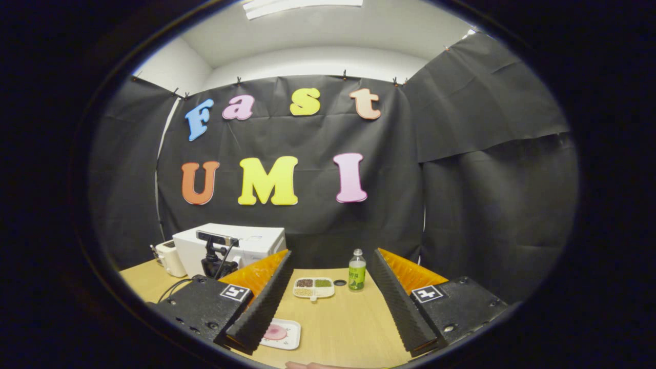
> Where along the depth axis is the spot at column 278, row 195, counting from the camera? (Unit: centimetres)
around 84.9 cm
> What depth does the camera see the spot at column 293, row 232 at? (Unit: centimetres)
around 83.6 cm
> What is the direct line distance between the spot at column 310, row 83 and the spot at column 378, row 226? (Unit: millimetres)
around 1136 mm
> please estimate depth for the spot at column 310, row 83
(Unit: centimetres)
around 90.8 cm
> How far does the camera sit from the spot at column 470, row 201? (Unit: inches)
around 19.7 in
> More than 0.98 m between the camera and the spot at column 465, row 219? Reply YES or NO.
NO
